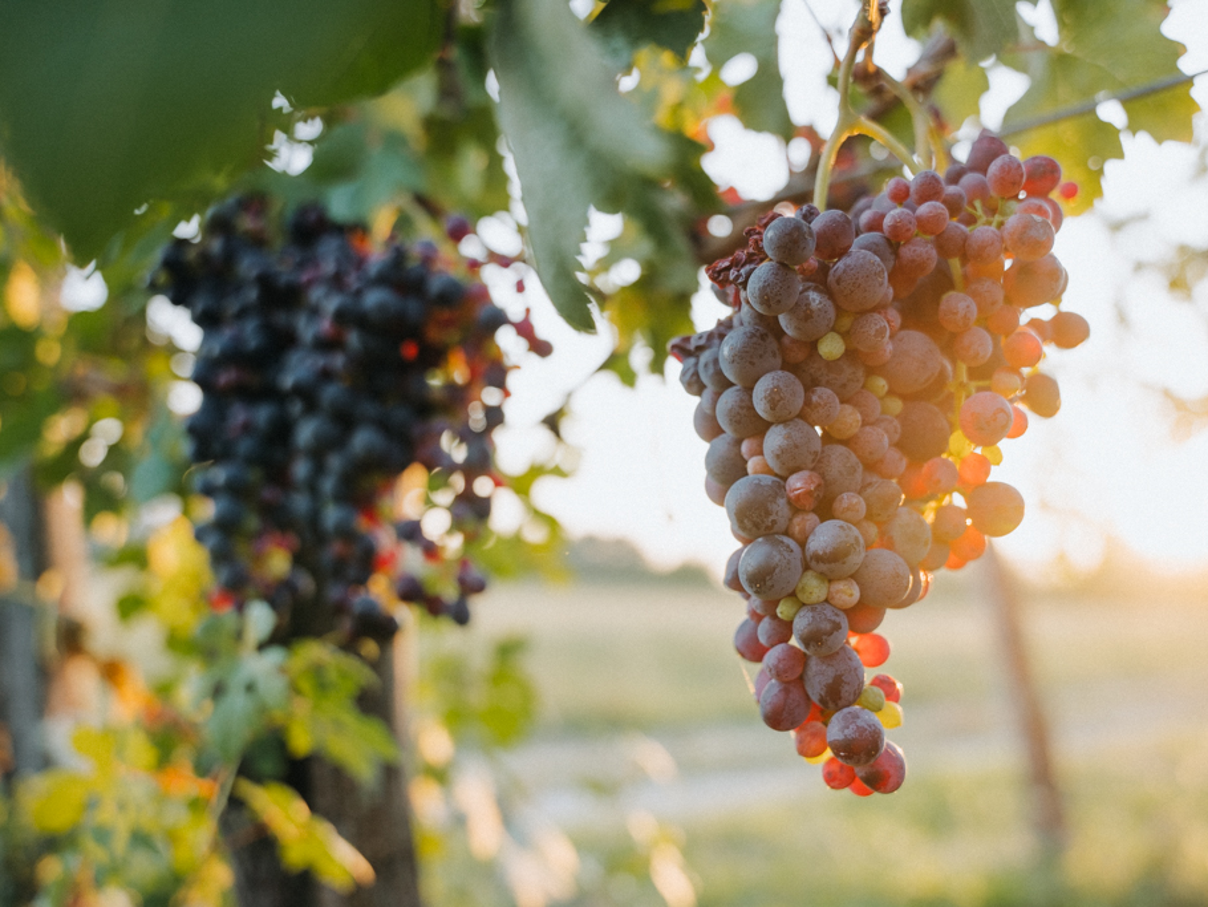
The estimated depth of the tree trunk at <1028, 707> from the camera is 212.5 centimeters.
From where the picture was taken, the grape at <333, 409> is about 38.8 centimeters away.
